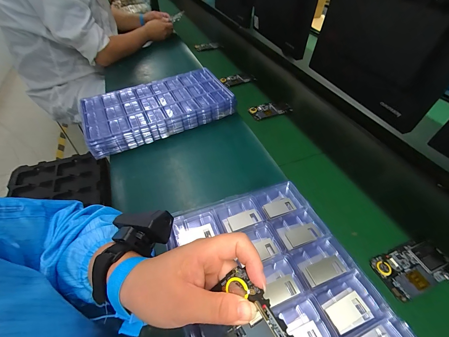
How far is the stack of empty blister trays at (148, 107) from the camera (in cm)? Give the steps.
Edges: (83, 136), (230, 90)
Physical size ≈ 43.8 cm
Size in pixels = √((230 − 83)² + (136 − 90)²) = 154 px
Focal length ≈ 220 px
Distance = focal length × physical size / size in pixels = 220 × 43.8 / 154 = 62.6 cm
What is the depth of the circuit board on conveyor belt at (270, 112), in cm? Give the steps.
Edges: (251, 115), (288, 105)
Physical size ≈ 11.8 cm
Size in pixels = √((288 − 251)² + (115 − 105)²) = 38 px
Distance = focal length × physical size / size in pixels = 220 × 11.8 / 38 = 68.3 cm
